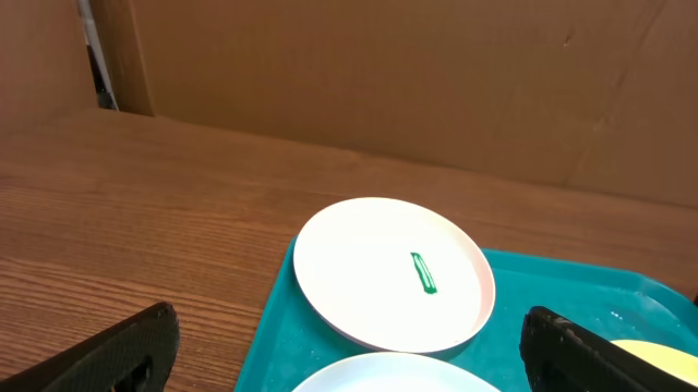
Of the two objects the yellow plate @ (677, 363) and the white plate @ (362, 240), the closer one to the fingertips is the white plate.
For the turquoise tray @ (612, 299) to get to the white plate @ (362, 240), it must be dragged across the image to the left.
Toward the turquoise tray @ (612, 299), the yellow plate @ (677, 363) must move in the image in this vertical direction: up.
